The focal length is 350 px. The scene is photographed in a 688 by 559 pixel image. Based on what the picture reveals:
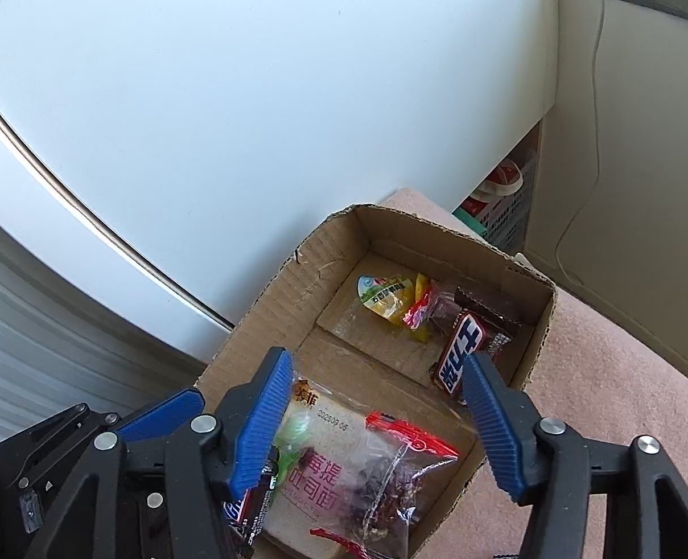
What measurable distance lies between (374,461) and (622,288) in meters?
0.821

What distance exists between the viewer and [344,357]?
0.263 meters

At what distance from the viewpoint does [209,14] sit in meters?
0.147

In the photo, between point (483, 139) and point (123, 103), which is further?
point (483, 139)

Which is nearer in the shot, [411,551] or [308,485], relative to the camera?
[411,551]

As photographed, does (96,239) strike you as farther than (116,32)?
Yes

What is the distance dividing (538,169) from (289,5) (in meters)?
0.663

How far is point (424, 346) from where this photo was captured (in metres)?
0.243

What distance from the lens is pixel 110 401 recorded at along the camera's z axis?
40.0 centimetres

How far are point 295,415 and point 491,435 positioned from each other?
0.158 meters

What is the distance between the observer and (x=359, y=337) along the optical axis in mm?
264

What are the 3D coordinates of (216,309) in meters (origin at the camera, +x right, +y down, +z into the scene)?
(-0.108, 0.026, 0.282)

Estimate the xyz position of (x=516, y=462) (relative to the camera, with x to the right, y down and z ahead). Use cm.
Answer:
(3.8, 4.2, 6.4)

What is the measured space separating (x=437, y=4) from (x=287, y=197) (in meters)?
0.225

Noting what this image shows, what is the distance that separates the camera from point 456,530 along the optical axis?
7.03 inches

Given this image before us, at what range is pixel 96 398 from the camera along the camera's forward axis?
14.99 inches

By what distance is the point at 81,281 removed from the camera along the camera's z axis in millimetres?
178

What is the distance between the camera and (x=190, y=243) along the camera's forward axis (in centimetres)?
23.3

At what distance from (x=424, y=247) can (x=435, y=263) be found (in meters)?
0.016

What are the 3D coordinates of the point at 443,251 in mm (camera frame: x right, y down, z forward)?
(70, -19, 240)

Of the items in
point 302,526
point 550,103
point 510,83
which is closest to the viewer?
point 302,526

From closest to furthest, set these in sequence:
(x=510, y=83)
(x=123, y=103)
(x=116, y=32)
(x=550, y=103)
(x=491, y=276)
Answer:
(x=116, y=32) < (x=123, y=103) < (x=491, y=276) < (x=510, y=83) < (x=550, y=103)

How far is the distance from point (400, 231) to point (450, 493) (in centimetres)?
18.2
